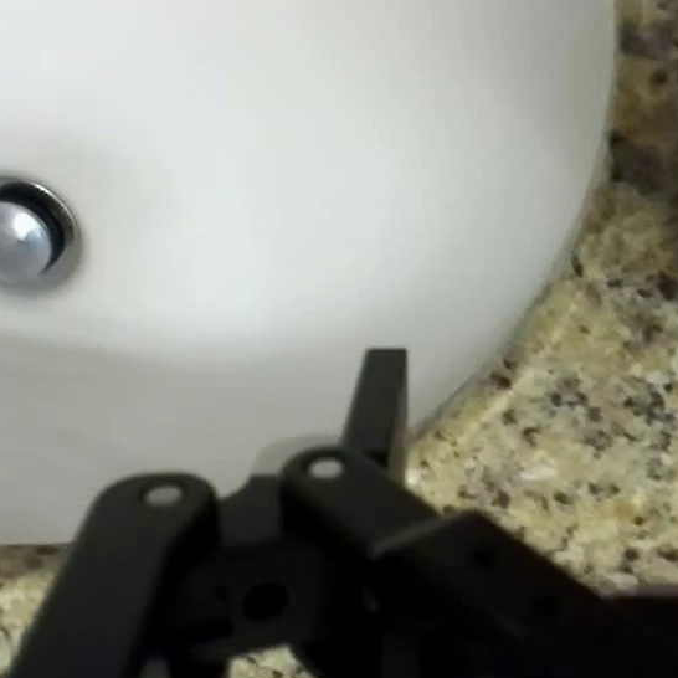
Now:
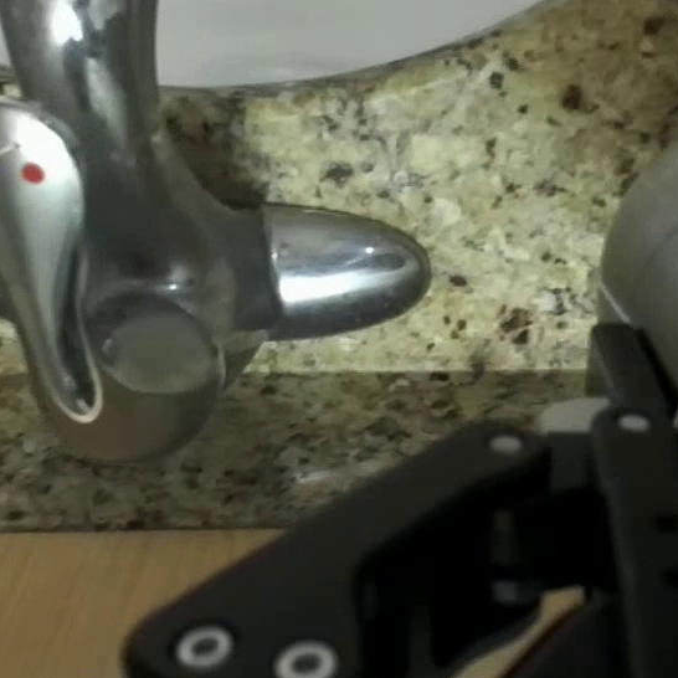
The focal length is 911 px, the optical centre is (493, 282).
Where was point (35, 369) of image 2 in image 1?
out of view
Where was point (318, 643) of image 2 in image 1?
on the gripper
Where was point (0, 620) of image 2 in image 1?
out of view
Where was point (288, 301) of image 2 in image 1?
out of view
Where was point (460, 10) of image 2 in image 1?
hidden
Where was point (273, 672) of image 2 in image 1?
on the gripper
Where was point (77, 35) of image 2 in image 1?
out of view
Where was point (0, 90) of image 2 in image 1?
out of view
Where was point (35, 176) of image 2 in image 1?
out of view
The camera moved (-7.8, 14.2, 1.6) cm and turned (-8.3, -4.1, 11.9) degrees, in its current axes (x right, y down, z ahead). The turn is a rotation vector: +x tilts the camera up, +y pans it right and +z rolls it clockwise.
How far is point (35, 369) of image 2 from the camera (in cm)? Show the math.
In image 1: out of view, so can't triangulate
Depth by eye ≈ 20.7 cm
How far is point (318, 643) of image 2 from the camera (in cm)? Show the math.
In image 1: it moves with the camera, so can't triangulate
Depth by eye ≈ 8.6 cm
